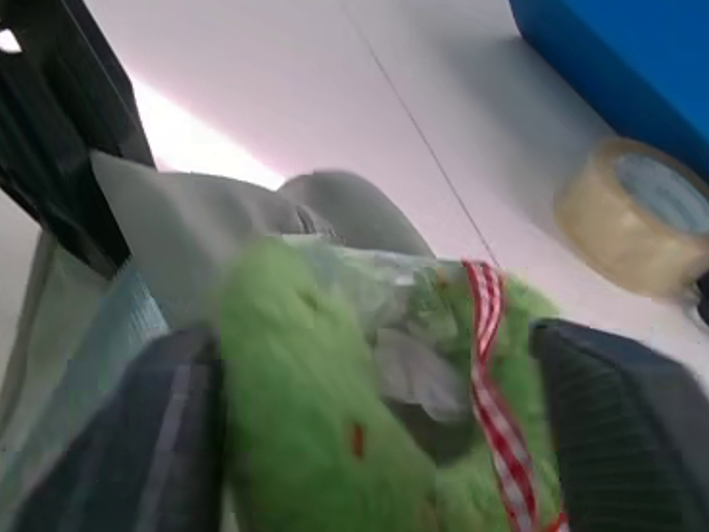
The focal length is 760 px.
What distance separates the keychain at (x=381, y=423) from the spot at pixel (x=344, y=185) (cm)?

8.6 centimeters

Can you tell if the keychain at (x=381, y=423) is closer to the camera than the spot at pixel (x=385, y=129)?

Yes

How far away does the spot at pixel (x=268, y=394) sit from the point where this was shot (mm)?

88 millimeters

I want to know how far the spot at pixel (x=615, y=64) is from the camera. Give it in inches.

21.8 inches

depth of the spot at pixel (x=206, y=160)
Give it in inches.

15.9 inches

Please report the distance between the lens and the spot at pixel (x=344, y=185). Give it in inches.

6.7 inches

